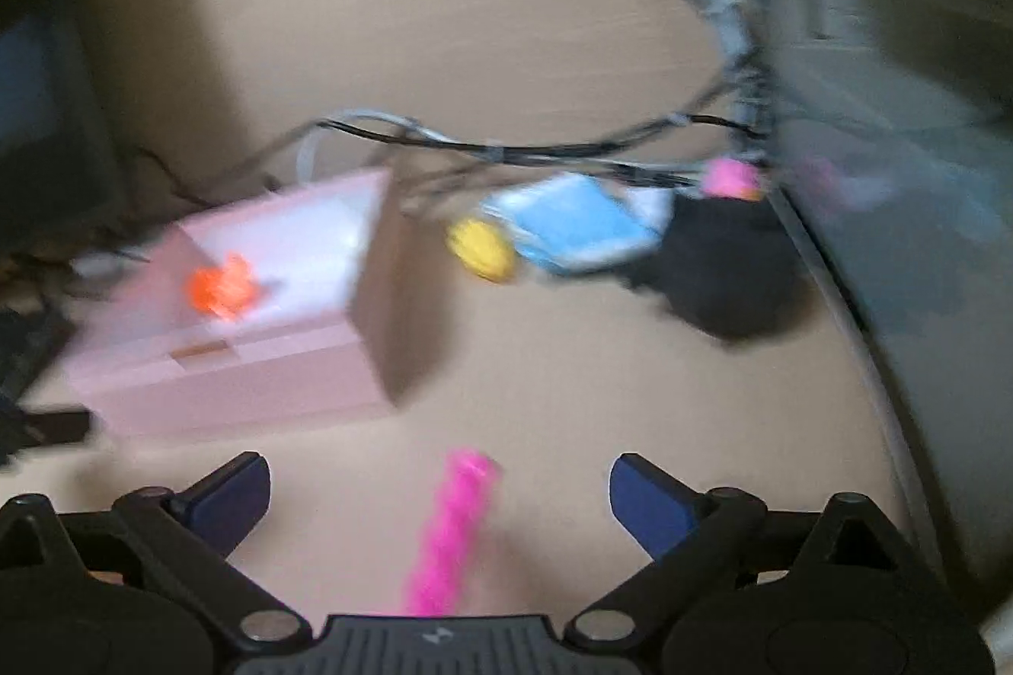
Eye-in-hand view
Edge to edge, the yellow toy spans 3.4 cm.
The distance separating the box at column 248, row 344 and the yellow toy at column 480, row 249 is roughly 16.7 cm.
